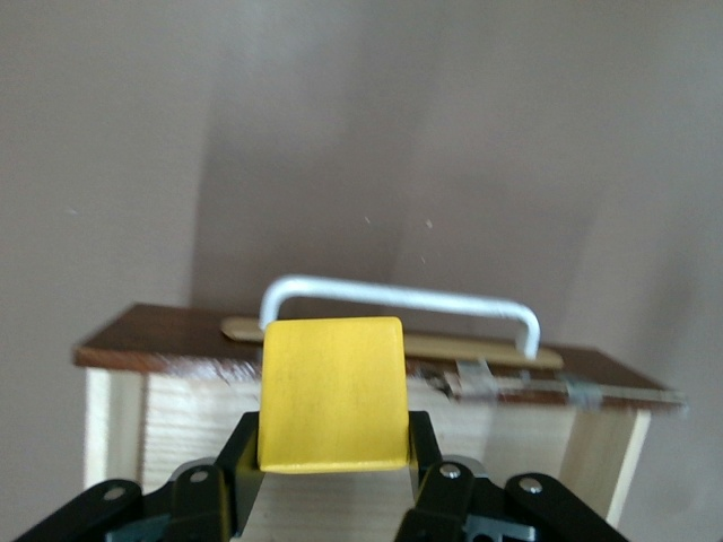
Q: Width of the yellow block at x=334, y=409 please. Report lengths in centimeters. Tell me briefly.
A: The yellow block at x=334, y=409: about 4.7 cm.
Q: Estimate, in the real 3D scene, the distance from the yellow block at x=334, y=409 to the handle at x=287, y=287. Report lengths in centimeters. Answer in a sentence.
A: That's roughly 10.7 cm.
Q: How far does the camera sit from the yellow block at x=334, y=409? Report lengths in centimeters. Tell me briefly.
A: 14.1 cm from the camera.
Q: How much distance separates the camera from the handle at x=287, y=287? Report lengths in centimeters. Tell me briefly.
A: About 23.7 cm from the camera.
